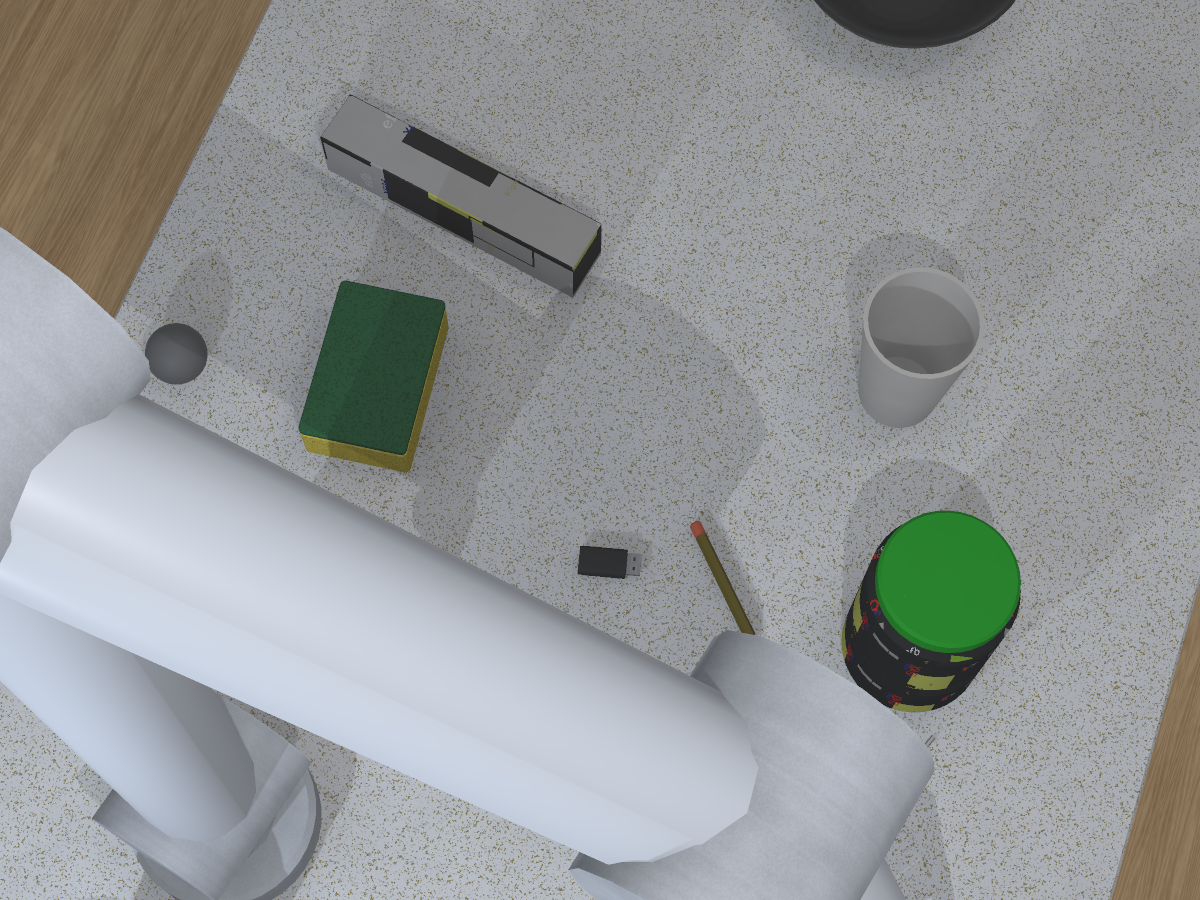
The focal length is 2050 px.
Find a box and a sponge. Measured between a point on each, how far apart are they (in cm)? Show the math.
Box: pixel (462, 195), depth ≈ 134.1 cm
Sponge: pixel (374, 376), depth ≈ 130.4 cm
Difference in the image plane ≈ 13.1 cm
Depth difference = 134.1 - 130.4 = 3.7 cm
Total distance = √(difference in the image plane² + depth difference²) = √(13.1² + 3.7²) = 13.6 cm
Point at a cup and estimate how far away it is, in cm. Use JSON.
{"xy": [916, 340], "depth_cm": 132.6}
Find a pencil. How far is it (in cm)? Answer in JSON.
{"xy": [721, 578], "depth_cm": 129.3}
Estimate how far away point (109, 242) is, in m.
2.348
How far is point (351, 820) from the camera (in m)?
1.247
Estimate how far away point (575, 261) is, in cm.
132.5
